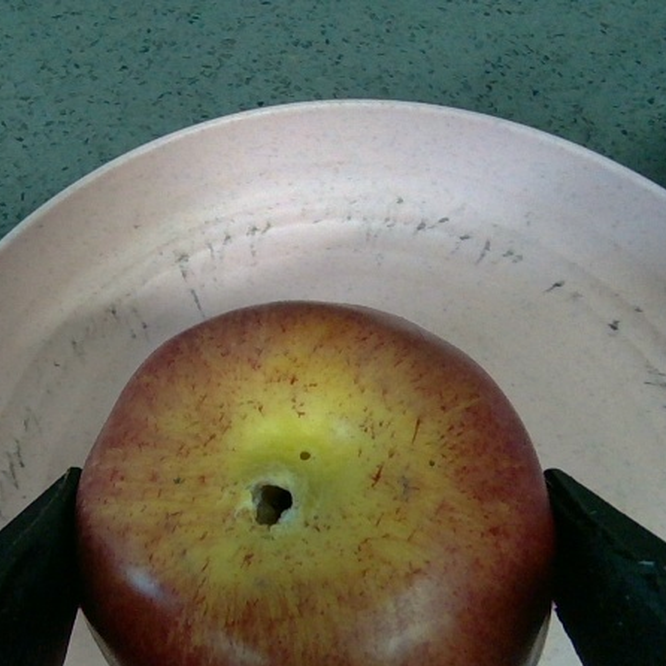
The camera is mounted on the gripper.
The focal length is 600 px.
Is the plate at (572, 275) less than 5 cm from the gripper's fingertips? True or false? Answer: False.
